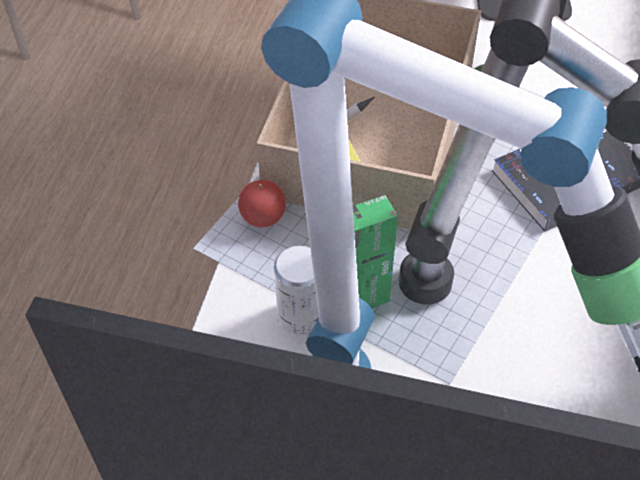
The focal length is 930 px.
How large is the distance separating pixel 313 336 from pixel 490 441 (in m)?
0.373

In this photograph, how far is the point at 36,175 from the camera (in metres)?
2.626

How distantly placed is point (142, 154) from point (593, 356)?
1.717 m

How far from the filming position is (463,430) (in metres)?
0.762

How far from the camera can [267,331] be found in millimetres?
1282

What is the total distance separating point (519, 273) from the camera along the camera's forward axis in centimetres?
134.0

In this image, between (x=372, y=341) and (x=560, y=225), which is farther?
(x=372, y=341)

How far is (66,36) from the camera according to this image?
9.803 feet

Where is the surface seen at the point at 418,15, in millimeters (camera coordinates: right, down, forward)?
(164, -374, 1546)

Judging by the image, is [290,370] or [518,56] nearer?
[290,370]

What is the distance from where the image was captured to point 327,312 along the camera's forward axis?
1069 millimetres

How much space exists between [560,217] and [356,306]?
290 mm

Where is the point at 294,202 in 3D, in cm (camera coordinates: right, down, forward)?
(-3.9, -5.7, 141.4)

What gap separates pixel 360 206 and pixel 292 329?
21.2 cm

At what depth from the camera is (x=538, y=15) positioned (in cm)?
89.7

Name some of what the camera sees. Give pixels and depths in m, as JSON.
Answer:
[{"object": "can", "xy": [295, 290], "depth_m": 1.188}]

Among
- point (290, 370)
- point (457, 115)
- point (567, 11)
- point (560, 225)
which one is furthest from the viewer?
point (567, 11)

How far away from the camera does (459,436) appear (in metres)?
0.772
